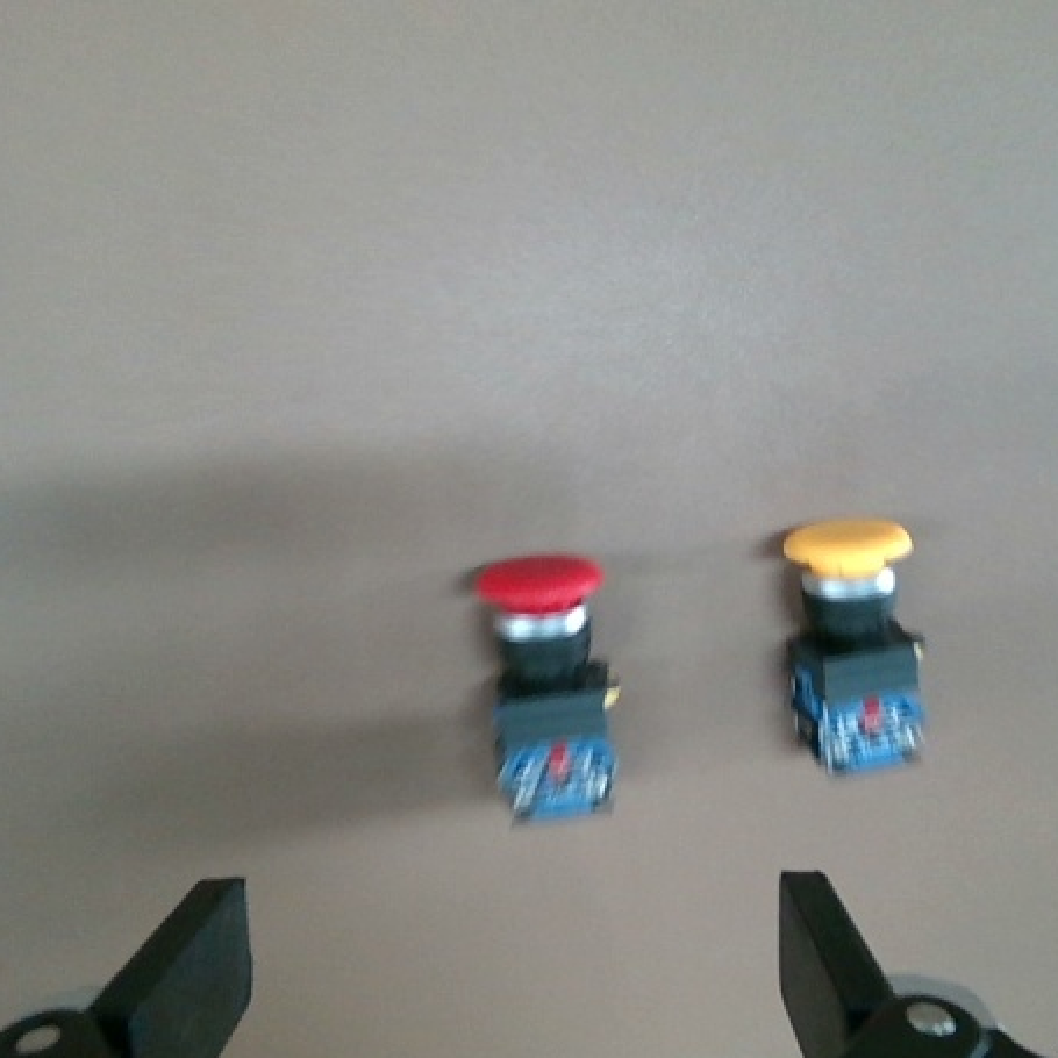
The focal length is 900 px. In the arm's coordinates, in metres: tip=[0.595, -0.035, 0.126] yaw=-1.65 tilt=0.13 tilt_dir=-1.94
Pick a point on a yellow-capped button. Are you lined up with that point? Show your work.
Yellow-capped button: pixel (849, 640)
Spot straight below the gripper: (488, 704)
Error right in the image ≈ 0.113 m
Error up in the image ≈ 0.016 m
Image right, in the arm's axes = (cos(yaw), sin(yaw)) = (cos(-1.65), sin(-1.65)) = (-0.079, -0.997)
Image up, in the arm's axes = (-sin(yaw), cos(yaw)) = (0.997, -0.079)
Move = error right * image right + error up * image up = 0.113 * (-0.079, -0.997) + 0.016 * (0.997, -0.079) = (0.007, -0.114) m
New position = tip + move = (0.595, -0.035) + (0.007, -0.114) = (0.602, -0.149) m
Length of the move = sqrt(0.007^2 + (-0.114)^2) = 0.114 m
Lined up (within 0.02 m)? 0.114 >= 0.02, so no
